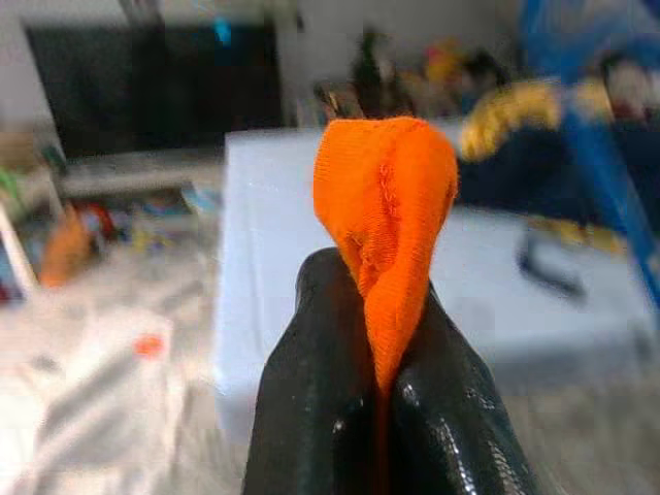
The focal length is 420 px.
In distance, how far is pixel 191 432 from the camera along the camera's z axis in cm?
104.8

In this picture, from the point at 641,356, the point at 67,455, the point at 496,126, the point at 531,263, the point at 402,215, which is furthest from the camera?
the point at 67,455

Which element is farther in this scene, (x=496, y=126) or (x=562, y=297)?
(x=496, y=126)

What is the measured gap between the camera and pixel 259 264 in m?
0.381

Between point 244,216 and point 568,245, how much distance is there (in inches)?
13.66

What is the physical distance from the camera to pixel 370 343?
0.062 metres

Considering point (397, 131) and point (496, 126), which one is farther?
point (496, 126)

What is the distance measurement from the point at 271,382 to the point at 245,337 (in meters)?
0.234

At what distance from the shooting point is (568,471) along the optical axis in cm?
92.3

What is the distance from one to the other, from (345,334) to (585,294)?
13.08 inches

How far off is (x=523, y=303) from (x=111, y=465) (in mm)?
1047

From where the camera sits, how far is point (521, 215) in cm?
44.5

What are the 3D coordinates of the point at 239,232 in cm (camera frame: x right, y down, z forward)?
(-10.0, -1.6, 44.9)

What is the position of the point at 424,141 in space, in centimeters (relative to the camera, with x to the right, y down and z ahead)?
(1.4, -1.6, 6.5)

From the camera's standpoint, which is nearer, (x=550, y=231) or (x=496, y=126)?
(x=550, y=231)

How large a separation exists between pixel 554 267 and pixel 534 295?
2.24 inches

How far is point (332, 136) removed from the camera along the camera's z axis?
0.079 m

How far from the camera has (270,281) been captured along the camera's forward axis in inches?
13.91

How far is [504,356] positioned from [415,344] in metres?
0.234

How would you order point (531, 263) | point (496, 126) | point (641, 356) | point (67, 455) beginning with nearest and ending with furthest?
point (641, 356), point (531, 263), point (496, 126), point (67, 455)

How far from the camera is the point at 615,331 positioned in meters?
0.288

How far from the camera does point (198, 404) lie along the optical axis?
44.42 inches

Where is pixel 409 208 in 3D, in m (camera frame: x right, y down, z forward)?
(0.012, -0.006, 0.063)
